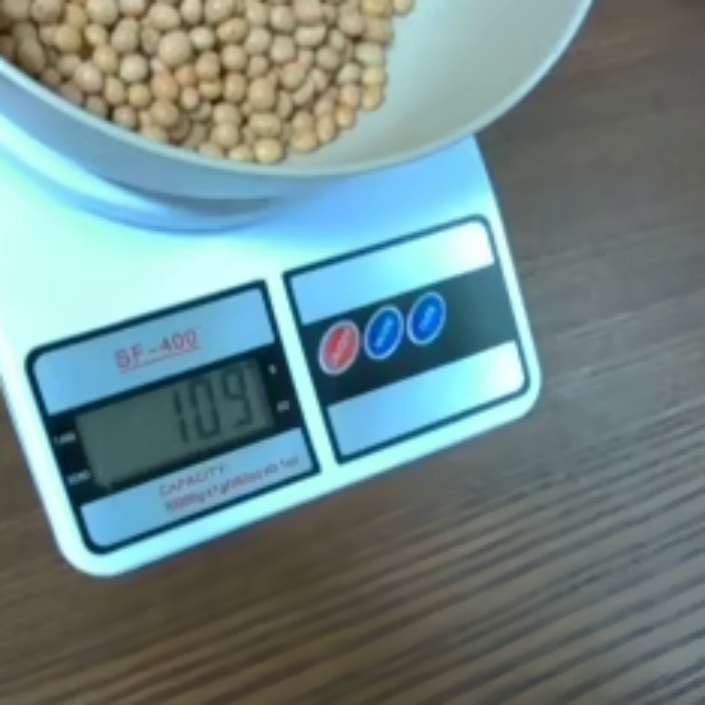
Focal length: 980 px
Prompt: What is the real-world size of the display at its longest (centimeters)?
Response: 5.0

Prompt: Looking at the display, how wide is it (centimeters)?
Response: 2.0

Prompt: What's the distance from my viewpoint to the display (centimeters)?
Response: 26.2

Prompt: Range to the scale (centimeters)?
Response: 26.5

